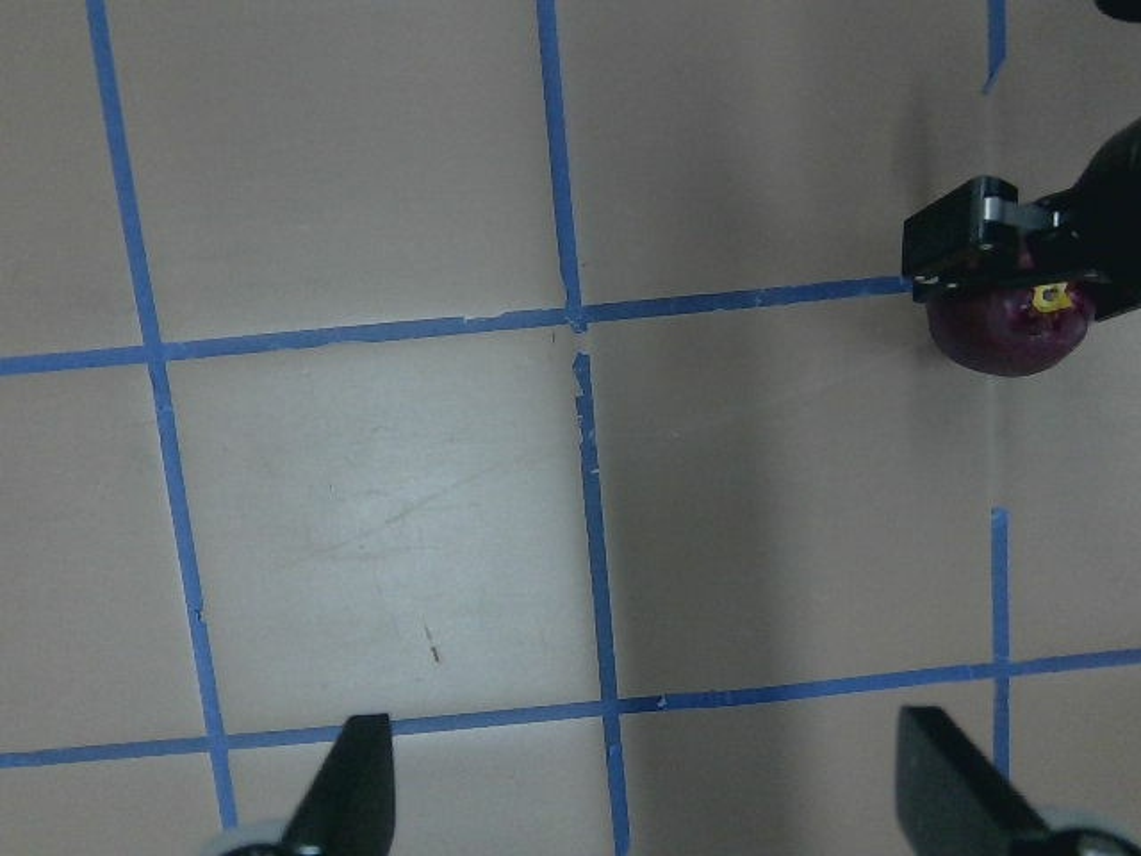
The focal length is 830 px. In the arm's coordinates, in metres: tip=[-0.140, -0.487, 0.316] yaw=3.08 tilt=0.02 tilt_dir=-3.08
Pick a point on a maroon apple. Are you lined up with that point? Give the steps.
Maroon apple: pixel (1001, 330)
Going straight down, the gripper lands at: (588, 469)
Offset right in the image ≈ 0.202 m
Offset up in the image ≈ 0.076 m
Image right, in the arm's axes = (cos(yaw), sin(yaw)) = (cos(3.08), sin(3.08)) = (-0.998, 0.062)
Image up, in the arm's axes = (-sin(yaw), cos(yaw)) = (-0.062, -0.998)
Move = offset right * image right + offset up * image up = 0.202 * (-0.998, 0.062) + 0.076 * (-0.062, -0.998) = (-0.206, -0.063) m
New position = tip + move = (-0.140, -0.487) + (-0.206, -0.063) = (-0.346, -0.550) m
Length of the move = sqrt((-0.206)^2 + (-0.063)^2) = 0.215 m
Lined up (within 0.02 m)? 0.215 >= 0.02, so no
